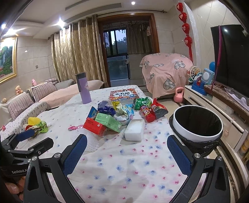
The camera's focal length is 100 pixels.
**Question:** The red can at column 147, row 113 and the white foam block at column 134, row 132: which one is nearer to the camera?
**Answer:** Should be the white foam block.

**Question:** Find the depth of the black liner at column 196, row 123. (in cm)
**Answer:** About 33.5 cm.

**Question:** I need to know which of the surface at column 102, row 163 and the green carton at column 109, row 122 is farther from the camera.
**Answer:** The green carton at column 109, row 122 is more distant.

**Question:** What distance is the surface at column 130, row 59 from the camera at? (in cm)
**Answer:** 336.8 cm or so.

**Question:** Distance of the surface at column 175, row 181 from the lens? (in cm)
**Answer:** Close to 13.4 cm.

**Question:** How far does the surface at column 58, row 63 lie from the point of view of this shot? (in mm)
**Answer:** Depth: 2044 mm.

